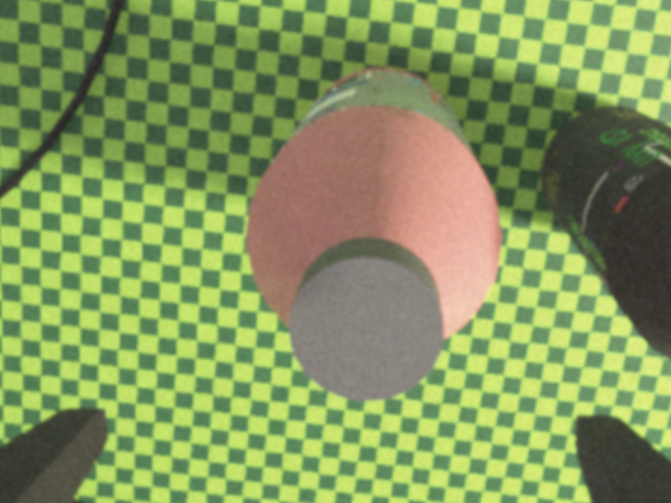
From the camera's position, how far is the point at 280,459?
0.38 m

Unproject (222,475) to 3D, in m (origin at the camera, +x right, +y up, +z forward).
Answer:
(-0.053, -0.106, 0.386)

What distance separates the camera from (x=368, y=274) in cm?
15.0

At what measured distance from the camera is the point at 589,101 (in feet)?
1.05

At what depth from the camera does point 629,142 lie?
25.6 centimetres

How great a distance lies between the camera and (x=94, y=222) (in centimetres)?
35.1

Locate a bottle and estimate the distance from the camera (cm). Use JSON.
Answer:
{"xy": [384, 192], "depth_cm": 17.8}

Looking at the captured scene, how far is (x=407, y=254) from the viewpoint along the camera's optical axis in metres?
0.16

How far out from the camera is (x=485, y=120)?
1.066 ft

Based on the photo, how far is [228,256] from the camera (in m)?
0.35

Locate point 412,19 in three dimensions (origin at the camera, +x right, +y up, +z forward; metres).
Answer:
(0.031, 0.092, 0.315)
